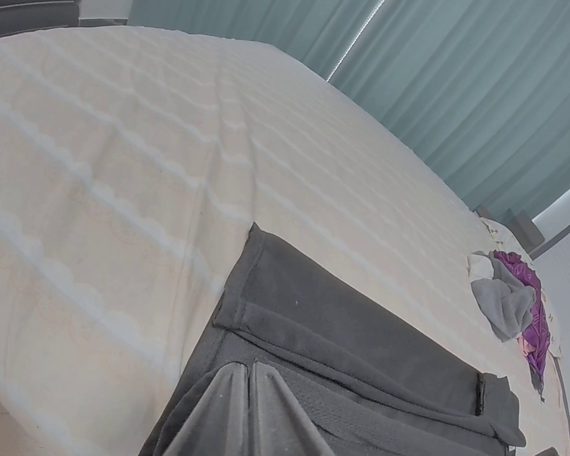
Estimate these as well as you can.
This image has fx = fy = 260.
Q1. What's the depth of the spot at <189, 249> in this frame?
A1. around 197 millimeters

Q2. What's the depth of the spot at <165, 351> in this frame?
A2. around 141 millimeters

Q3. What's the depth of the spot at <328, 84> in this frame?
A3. around 1202 millimeters

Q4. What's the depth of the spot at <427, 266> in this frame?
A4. around 448 millimeters

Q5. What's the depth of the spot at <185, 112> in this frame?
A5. around 318 millimeters

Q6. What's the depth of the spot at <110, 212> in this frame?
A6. around 175 millimeters

